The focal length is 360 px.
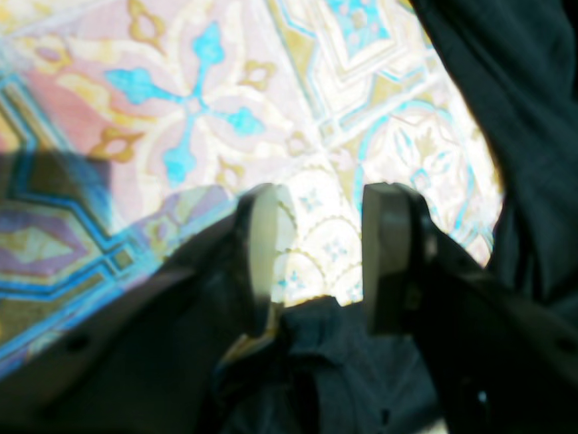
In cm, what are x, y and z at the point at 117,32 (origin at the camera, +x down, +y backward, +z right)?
(-6.6, -14.0, -6.1)

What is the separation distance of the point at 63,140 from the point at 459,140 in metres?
0.193

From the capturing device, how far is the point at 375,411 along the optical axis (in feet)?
0.610

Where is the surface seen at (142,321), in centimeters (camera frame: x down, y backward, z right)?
(1.9, -6.8, -2.6)

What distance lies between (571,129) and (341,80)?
19.6 cm

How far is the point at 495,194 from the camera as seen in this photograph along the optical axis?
219mm

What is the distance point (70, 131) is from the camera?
0.451 ft

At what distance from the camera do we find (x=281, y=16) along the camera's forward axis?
0.161m

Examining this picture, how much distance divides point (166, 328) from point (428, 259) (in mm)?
59

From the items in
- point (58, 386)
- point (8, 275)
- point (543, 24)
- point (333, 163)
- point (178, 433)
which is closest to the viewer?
point (58, 386)

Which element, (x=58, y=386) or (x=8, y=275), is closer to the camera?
(x=58, y=386)

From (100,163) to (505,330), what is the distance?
0.461ft

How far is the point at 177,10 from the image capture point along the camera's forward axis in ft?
0.479

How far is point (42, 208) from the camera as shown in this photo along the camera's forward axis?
13.7cm

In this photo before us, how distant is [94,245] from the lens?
0.471 feet

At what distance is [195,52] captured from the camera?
0.150 m

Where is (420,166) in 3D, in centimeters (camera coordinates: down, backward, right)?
(-2.8, -19.6, 7.4)

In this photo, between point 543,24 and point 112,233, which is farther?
point 543,24

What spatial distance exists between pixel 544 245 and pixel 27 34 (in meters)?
0.288

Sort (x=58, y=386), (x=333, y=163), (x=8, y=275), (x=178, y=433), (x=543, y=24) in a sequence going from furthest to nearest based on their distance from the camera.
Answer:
(x=543, y=24)
(x=333, y=163)
(x=8, y=275)
(x=178, y=433)
(x=58, y=386)

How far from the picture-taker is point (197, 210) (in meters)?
0.156

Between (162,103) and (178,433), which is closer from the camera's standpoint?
(178,433)

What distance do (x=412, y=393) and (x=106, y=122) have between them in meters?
0.201
